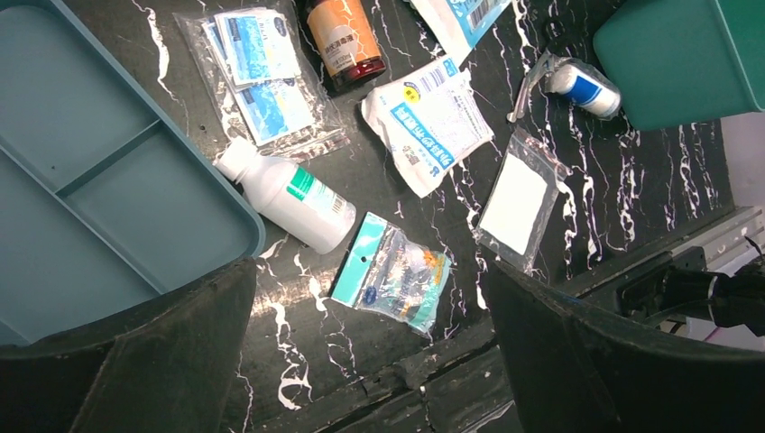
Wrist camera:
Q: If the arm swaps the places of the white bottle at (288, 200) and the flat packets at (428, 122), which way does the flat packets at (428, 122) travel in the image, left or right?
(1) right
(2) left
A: (2) left
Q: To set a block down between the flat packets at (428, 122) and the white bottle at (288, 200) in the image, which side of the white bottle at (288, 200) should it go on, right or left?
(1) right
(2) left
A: (1) right
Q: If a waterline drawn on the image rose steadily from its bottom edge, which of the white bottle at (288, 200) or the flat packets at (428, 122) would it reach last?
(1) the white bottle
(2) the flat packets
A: (2) the flat packets
